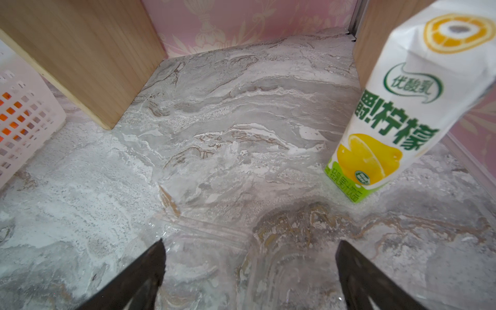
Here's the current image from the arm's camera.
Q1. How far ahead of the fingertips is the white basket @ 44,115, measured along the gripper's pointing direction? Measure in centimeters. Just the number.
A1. 18.6

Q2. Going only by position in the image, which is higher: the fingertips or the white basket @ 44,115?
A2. the white basket @ 44,115

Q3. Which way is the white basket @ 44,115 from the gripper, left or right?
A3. left

